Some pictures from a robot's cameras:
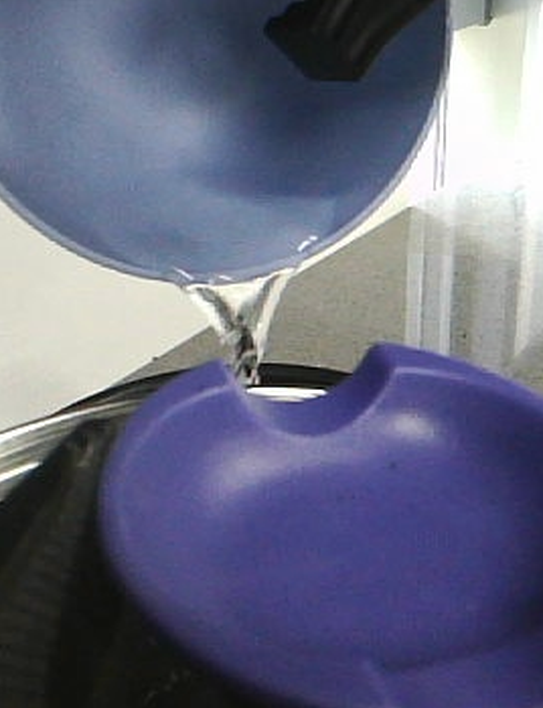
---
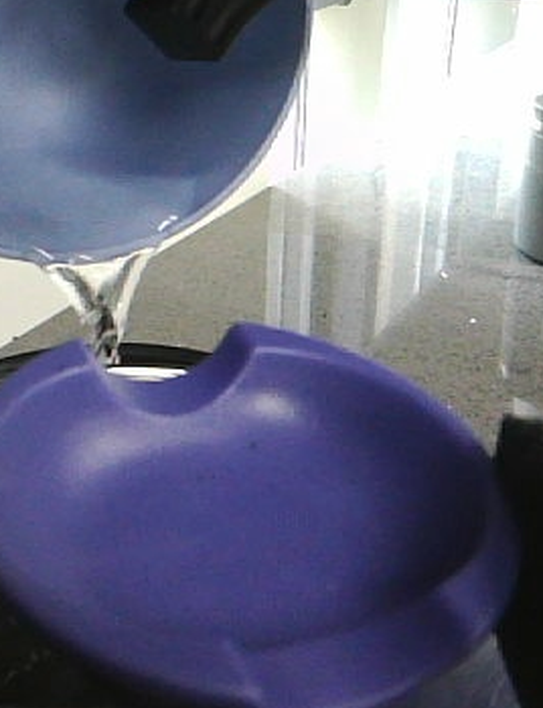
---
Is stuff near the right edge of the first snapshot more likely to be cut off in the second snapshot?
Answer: No
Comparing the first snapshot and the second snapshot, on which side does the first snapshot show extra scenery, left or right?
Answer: Left
